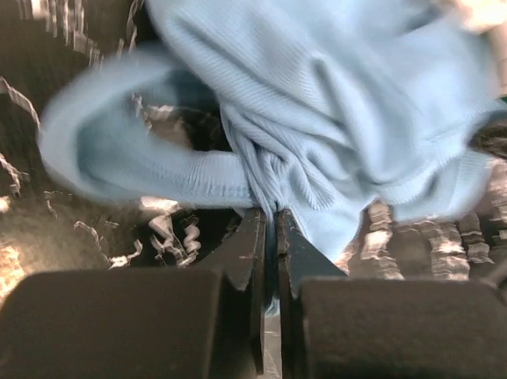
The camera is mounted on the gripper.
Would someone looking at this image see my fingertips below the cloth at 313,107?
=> yes
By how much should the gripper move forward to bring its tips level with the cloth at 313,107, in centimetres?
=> 2.8
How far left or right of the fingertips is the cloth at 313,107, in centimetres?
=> right 1.6
